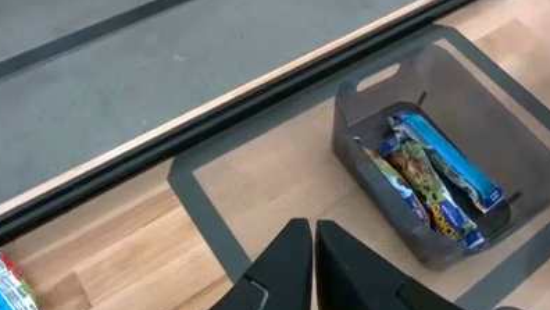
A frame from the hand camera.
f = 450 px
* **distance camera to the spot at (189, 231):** 427 mm.
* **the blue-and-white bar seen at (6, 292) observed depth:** 367 mm.
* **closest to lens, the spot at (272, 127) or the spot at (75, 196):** The spot at (75, 196).
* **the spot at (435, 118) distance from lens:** 508 mm.
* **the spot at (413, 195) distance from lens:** 425 mm.
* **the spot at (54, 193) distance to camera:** 424 mm.
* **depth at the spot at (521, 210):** 443 mm.
